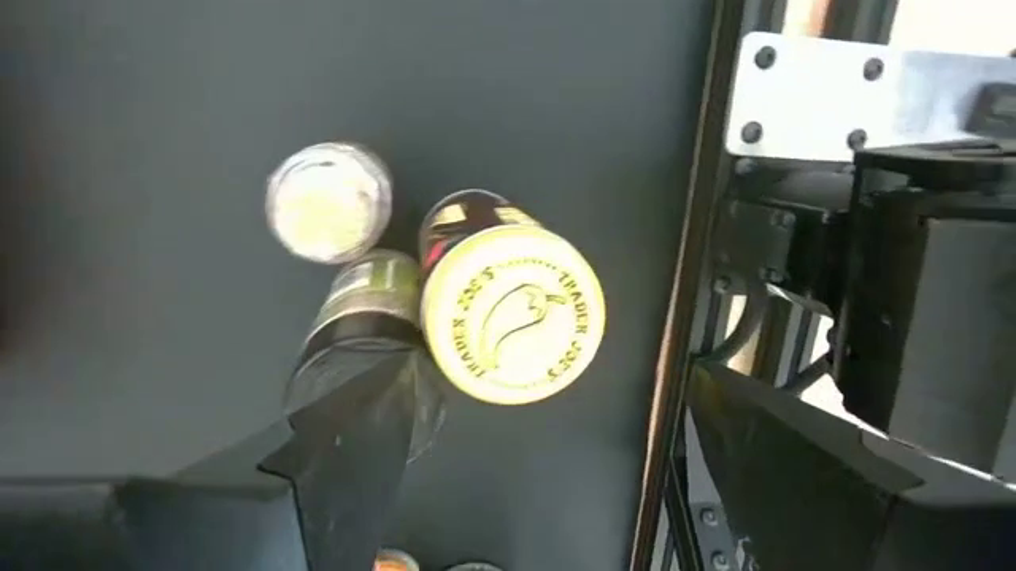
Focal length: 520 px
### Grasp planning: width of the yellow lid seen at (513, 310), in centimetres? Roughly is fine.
About 5 centimetres.

